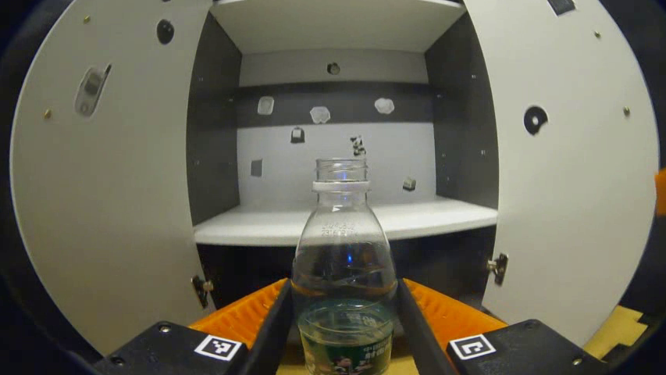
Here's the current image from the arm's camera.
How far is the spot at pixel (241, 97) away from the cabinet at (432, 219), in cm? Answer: 52.6
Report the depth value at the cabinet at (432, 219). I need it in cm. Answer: 36.1
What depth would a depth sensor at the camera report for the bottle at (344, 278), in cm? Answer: 11.1
